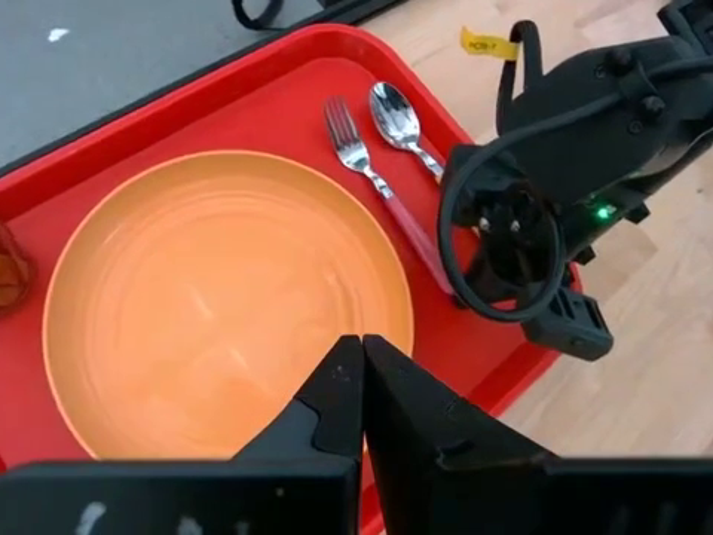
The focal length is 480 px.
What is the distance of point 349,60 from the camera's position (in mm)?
452

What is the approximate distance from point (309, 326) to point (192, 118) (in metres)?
0.199

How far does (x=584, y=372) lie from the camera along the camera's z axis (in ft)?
1.373

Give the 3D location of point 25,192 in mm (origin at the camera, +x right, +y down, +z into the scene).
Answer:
(-240, -55, 329)

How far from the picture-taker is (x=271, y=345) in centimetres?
34.7

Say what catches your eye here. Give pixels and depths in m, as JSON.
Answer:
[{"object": "fork", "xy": [412, 223], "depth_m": 0.408}]

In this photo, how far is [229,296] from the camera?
0.352m

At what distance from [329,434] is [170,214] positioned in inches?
12.64

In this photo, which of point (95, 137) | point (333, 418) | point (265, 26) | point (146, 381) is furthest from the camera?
point (265, 26)

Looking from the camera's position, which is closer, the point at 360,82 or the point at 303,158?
the point at 303,158

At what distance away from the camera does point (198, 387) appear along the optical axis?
12.88 inches

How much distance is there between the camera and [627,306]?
1.475 ft

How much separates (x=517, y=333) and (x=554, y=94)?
228mm

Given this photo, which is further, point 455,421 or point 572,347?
point 572,347

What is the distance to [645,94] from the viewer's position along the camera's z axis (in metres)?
0.208

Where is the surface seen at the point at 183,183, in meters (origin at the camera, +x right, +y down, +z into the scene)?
(-0.128, -0.062, 0.347)

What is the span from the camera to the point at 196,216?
353mm

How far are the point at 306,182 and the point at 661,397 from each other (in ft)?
1.156
